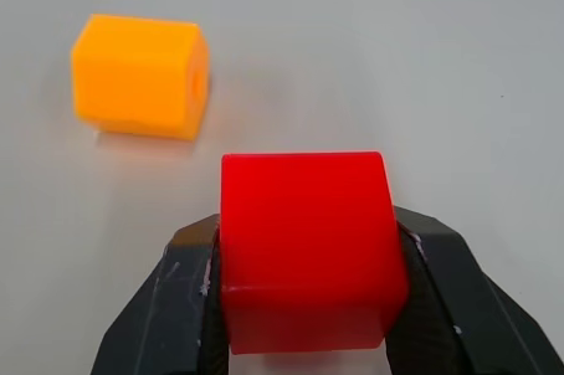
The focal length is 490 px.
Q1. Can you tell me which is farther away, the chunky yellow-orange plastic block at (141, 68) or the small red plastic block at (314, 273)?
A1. chunky yellow-orange plastic block

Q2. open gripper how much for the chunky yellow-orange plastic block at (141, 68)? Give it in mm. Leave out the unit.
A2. 38

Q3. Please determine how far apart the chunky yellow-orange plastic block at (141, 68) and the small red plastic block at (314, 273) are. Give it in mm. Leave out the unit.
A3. 76

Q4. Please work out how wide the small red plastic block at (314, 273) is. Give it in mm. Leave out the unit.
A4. 28

